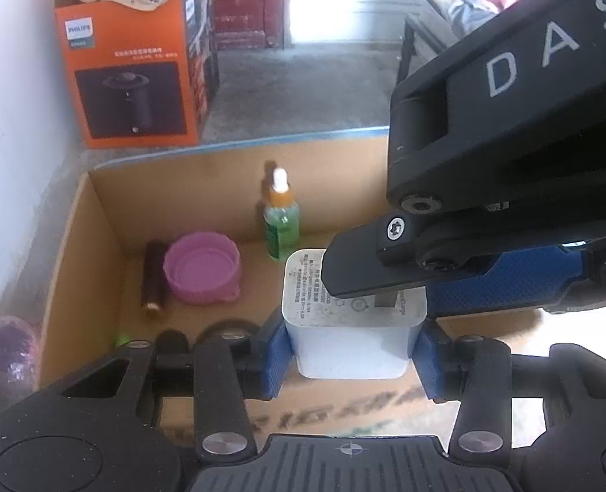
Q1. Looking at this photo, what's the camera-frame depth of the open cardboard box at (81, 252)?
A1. Roughly 29.7 centimetres.

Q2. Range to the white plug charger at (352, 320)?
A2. Roughly 11.3 centimetres.

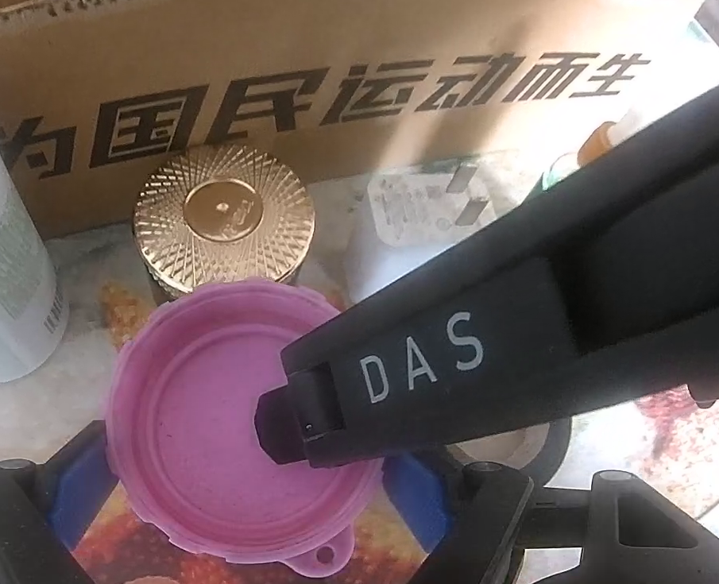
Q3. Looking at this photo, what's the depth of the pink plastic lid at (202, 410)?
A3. Roughly 13.6 centimetres.

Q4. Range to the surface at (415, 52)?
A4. Roughly 17.8 centimetres.

